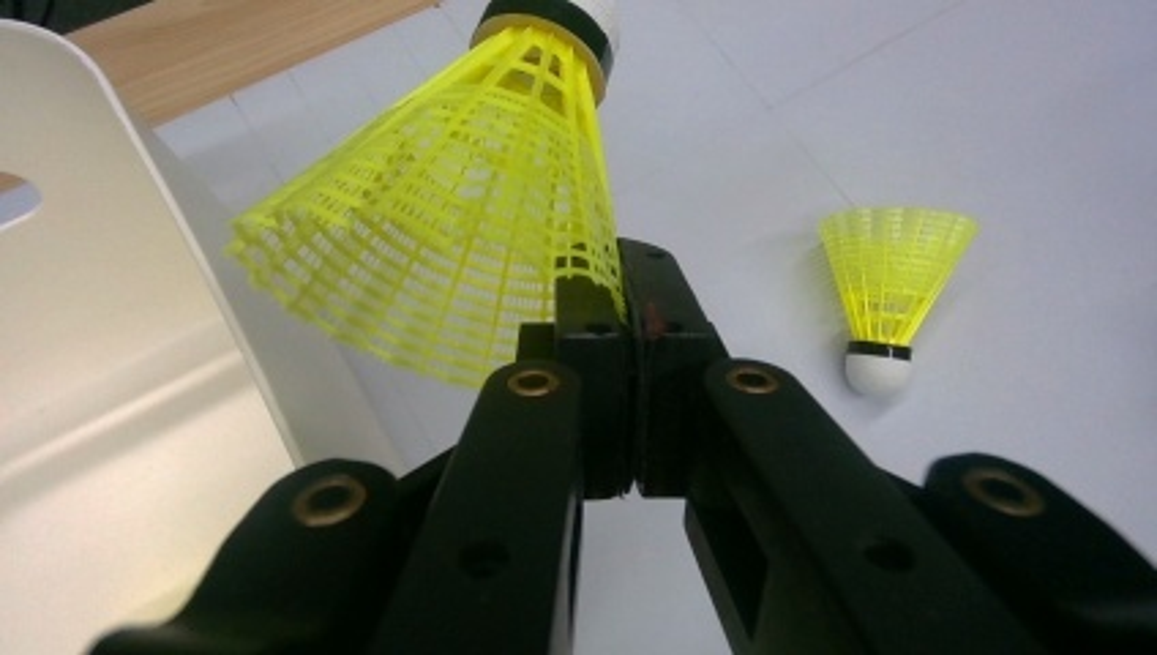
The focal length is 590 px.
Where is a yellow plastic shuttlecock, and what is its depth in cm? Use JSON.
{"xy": [893, 246], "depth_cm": 24.6}
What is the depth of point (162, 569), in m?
0.23
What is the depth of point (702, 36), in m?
0.34
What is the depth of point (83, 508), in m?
0.24
